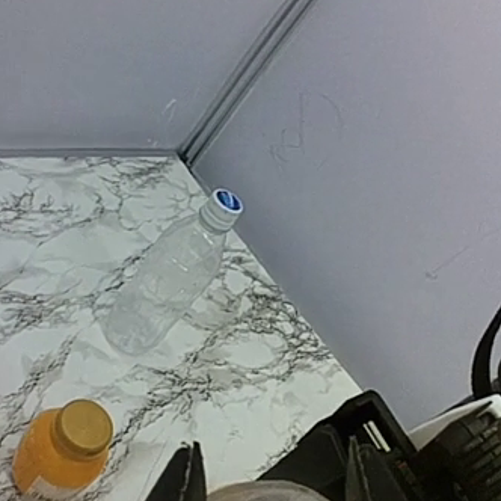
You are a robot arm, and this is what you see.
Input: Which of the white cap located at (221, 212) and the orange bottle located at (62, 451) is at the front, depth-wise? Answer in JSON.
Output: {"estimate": "orange bottle"}
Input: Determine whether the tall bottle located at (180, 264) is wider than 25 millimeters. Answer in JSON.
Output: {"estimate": true}
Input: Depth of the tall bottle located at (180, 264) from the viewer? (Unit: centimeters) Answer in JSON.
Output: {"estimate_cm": 44.9}
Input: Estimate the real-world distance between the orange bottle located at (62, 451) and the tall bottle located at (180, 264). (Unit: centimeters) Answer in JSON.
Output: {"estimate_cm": 19.9}
